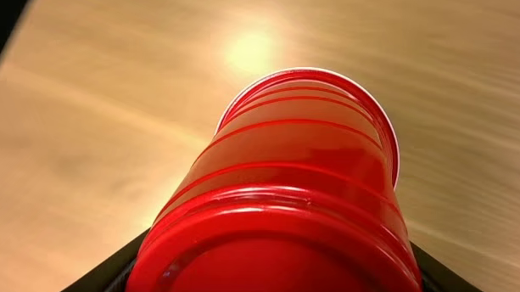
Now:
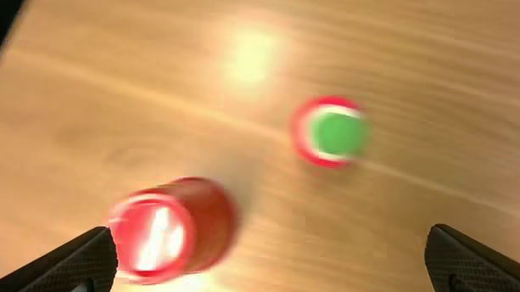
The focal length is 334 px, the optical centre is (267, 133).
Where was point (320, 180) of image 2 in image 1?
hidden
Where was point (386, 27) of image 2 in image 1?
[396, 63]
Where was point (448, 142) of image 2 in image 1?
[454, 188]
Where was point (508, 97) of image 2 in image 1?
[519, 143]
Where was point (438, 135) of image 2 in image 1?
[444, 181]
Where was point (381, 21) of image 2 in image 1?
[391, 56]
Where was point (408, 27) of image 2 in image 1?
[419, 64]
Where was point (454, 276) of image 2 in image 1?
on the gripper
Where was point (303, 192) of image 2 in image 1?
hidden
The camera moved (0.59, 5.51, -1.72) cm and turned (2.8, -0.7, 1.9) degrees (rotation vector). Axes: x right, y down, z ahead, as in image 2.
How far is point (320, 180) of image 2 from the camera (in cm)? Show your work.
Match in image 1: hidden, so can't triangulate
Depth by eye: about 33.5 cm
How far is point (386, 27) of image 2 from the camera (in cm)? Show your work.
Match in image 1: (396, 63)
Lens distortion: small
Without the rotation = (396, 63) rotated by (-2.8, 0.7, -1.9) degrees = (397, 75)
Disparity in y = 75 - 27 = 48 px
Pixels from centre = 75 - 133 = -58 px
Depth = (focal length * move down - pixels from centre * move ahead) / disparity = (334 * 5.51 - (-58) * (-1.72)) / 48 = (1840.34 - 99.76) / 48 = 1740.58 / 48 = 36.3 cm
